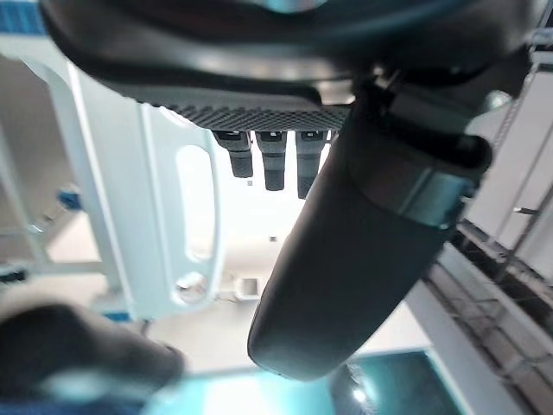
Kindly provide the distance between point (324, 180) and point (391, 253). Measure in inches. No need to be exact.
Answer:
Around 1 inch
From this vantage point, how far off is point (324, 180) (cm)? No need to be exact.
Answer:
Around 7 centimetres
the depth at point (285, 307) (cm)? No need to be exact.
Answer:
Around 9 centimetres
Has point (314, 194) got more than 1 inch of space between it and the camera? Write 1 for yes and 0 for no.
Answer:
1
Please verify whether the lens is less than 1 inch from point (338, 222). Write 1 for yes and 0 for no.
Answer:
0
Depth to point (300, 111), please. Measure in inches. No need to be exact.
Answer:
Around 3 inches
